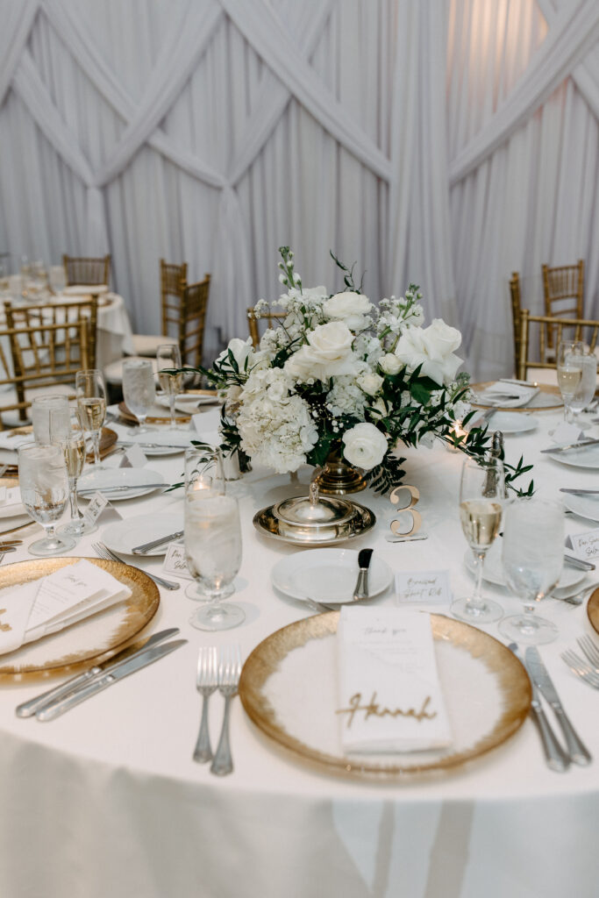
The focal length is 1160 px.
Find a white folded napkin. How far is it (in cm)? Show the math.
Pixel: (388, 682)
Opposite edges: (373, 609), (403, 751)
Span in the image = sqrt((403 - 373)**2 + (751 - 609)**2) = 145 px
Physical span ~ 15.9 cm
Distance = focal length * physical span / span in the image = 1160 * 15.9 / 145 = 127.2 cm
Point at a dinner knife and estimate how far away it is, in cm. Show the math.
Pixel: (91, 673)
Opposite edges: (16, 715), (178, 627)
Span in the image = sqrt((178 - 16)**2 + (715 - 627)**2) = 184 px
Physical span ~ 21.2 cm
Distance = focal length * physical span / span in the image = 1160 * 21.2 / 184 = 133.7 cm
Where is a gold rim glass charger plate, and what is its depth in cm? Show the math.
Pixel: (311, 699)
Opposite edges: (238, 694), (530, 702)
Span in the image = sqrt((530 - 238)**2 + (702 - 694)**2) = 292 px
Physical span ~ 32.1 cm
Distance = focal length * physical span / span in the image = 1160 * 32.1 / 292 = 127.5 cm
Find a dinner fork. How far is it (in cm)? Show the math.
Pixel: (228, 693)
Opposite edges: (221, 776), (231, 645)
Span in the image = sqrt((231 - 221)**2 + (776 - 645)**2) = 131 px
Physical span ~ 14.9 cm
Distance = focal length * physical span / span in the image = 1160 * 14.9 / 131 = 131.9 cm
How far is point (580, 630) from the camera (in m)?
1.428
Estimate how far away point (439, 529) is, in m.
1.748
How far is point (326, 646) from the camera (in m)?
1.368
